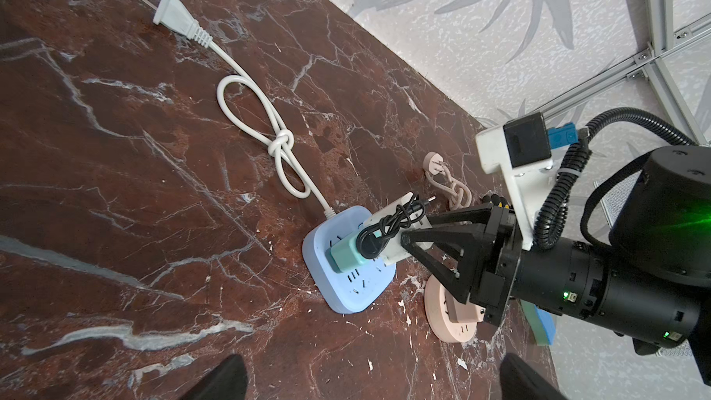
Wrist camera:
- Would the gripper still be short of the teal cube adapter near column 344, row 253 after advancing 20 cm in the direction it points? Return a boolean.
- false
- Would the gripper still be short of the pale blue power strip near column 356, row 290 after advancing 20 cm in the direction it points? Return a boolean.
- false
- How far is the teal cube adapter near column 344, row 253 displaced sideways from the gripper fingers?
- 2.6 cm left or so.
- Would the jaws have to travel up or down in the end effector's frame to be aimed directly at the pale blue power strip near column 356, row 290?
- Move the gripper down.
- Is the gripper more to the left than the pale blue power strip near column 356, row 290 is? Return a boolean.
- false
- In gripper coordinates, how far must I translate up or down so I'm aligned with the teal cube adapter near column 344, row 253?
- The gripper should go 4.7 cm down.
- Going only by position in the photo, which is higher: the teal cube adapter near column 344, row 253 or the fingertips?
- The teal cube adapter near column 344, row 253 is higher in the photo.
